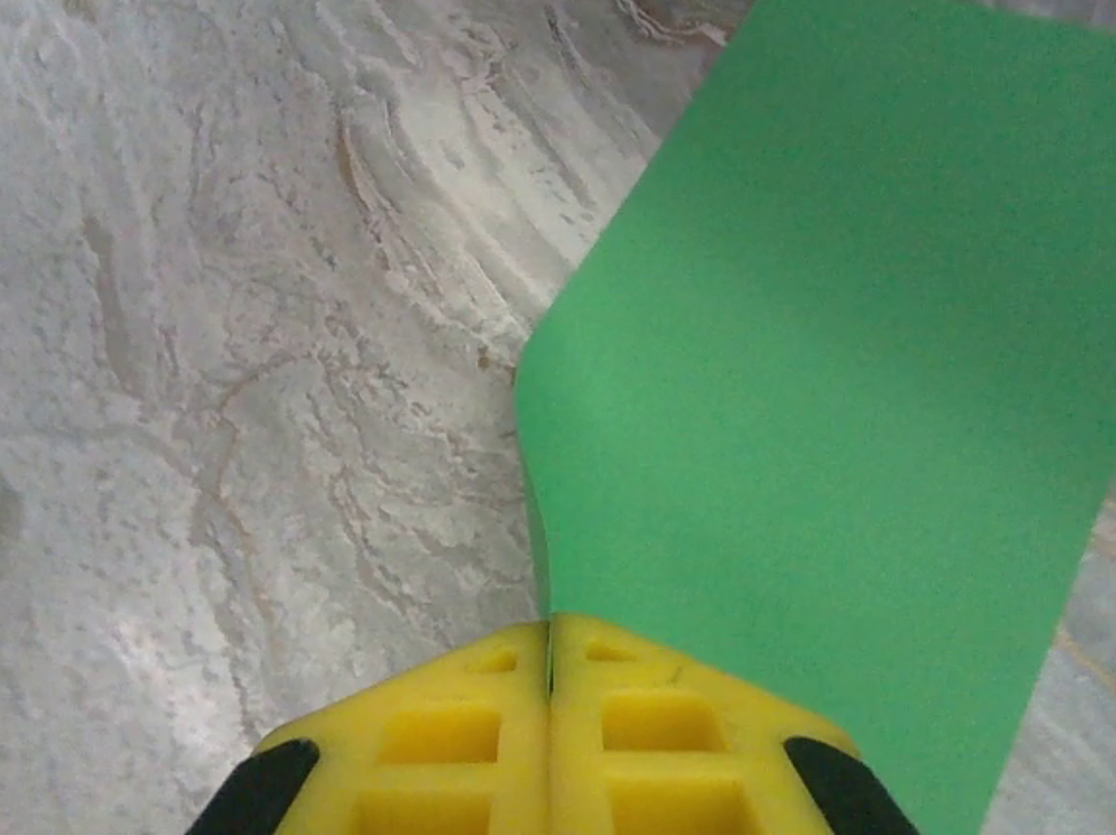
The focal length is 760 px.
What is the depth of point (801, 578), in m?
0.13
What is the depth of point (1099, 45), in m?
0.16
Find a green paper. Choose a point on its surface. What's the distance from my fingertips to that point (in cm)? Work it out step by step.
Where the fingertips would meet: at (550, 657), depth: about 9.3 cm
Green paper: at (830, 389), depth: about 13.6 cm
Ahead = object depth - fingertip depth = 13.6 - 9.3 = 4.3 cm
Right of the fingertips: about 5.1 cm
Down from the fingertips: about -3.2 cm
Distance = sqrt(ahead^2 + right^2 + down^2) = sqrt(4.3^2 + 5.1^2 + (-3.2)^2) = 7.4 cm
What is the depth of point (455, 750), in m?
0.07
